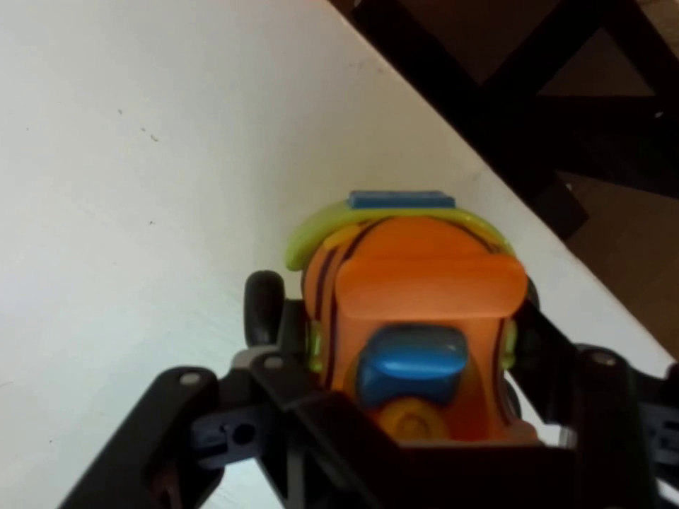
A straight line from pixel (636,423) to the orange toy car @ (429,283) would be 0.054 m long.
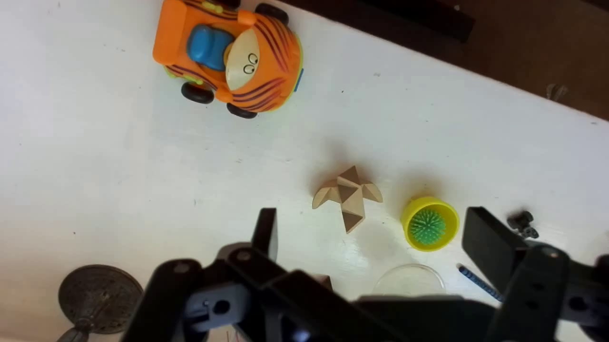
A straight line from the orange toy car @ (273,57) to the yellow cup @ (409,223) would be 0.216 m long.
